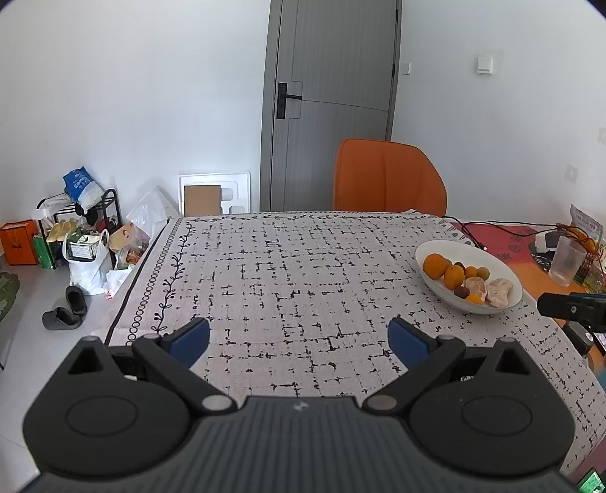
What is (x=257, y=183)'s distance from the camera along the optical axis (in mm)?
1799

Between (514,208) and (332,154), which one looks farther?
(332,154)

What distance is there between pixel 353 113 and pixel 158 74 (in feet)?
4.23

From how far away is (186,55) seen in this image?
1295 mm

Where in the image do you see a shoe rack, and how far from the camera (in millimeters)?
[81, 224], 1466 millimeters

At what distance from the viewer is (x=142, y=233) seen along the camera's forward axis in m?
1.54

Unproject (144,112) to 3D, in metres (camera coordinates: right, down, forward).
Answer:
(-0.979, -0.882, 1.408)

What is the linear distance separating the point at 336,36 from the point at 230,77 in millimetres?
732

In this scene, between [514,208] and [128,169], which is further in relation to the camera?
[128,169]

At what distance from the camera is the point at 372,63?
4.995ft

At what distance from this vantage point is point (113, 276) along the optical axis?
1.30m

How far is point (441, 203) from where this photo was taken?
94.0 centimetres

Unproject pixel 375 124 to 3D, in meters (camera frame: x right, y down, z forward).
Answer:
(0.514, -0.885, 1.747)

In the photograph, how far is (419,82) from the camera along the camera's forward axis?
54.02 inches

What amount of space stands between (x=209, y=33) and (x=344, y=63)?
87.5 cm

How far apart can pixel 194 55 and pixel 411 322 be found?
1791 millimetres

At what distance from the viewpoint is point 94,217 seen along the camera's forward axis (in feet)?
4.94

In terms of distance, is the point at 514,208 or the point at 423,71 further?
the point at 423,71
